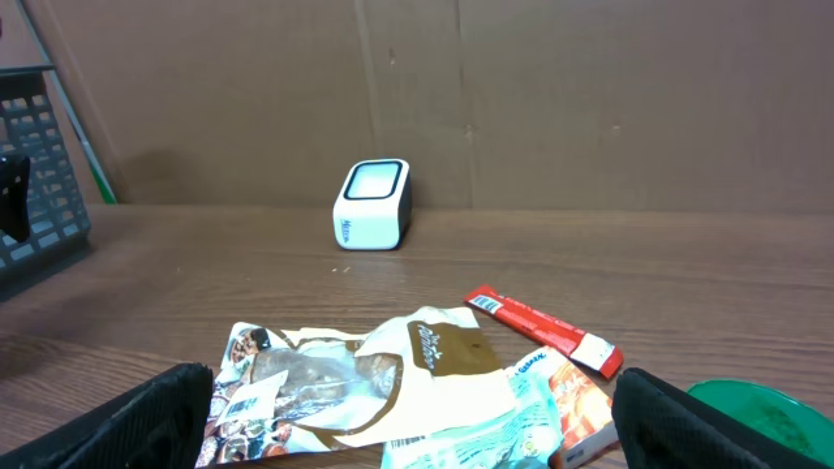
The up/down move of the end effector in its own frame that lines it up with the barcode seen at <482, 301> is 6.6 inches down.
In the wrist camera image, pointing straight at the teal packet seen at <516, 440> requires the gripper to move down.
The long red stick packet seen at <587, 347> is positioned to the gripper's right.
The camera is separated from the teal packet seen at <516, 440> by 9.5 inches.
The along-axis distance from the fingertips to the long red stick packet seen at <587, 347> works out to 7.9 inches.
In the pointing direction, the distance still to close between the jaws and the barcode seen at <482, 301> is 11.2 inches.
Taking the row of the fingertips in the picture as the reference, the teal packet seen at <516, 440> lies below it.
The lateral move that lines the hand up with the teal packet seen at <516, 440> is 2.3 inches right.
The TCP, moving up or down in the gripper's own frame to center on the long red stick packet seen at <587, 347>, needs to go 6.1 inches down.
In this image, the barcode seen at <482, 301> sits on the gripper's right.
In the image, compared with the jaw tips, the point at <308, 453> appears lower.
